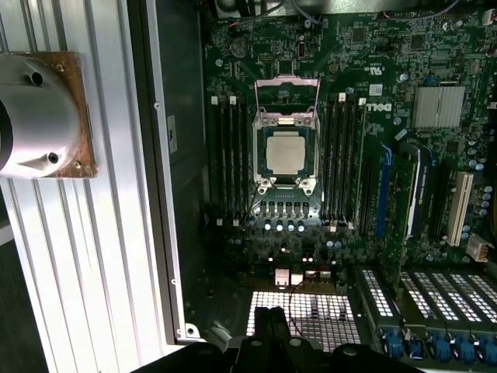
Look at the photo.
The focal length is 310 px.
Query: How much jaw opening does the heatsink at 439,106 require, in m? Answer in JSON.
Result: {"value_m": 0.047}
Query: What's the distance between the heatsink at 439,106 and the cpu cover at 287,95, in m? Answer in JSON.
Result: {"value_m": 0.157}
